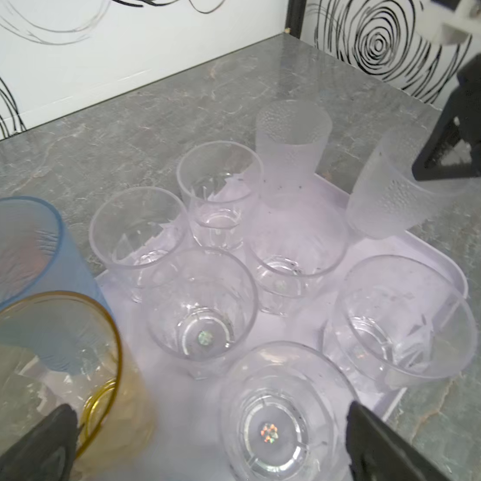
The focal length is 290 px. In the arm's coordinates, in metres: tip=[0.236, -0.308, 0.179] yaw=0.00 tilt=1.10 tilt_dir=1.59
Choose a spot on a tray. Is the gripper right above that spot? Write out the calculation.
Tray: at (184, 455)
Where the gripper would land: (215, 454)
Offset right in the image ≈ -0.024 m
Offset up in the image ≈ -0.001 m
Image right, in the arm's axes = (cos(yaw), sin(yaw)) = (cos(0.00), sin(0.00)) = (1.000, 0.000)
Image up, in the arm's axes = (-sin(yaw), cos(yaw)) = (0.000, 1.000)
Move = offset right × image right + offset up × image up = -0.024 × (1.000, 0.000) + (-0.001) × (0.000, 1.000) = (-0.024, -0.001) m
Target = tip + move = (0.236, -0.308) + (-0.024, -0.001) = (0.212, -0.309) m
Length of the move = √((-0.024)² + (-0.001)²) = 0.024 m
Lined up (within 0.02 m)? 0.024 ≥ 0.02, so no
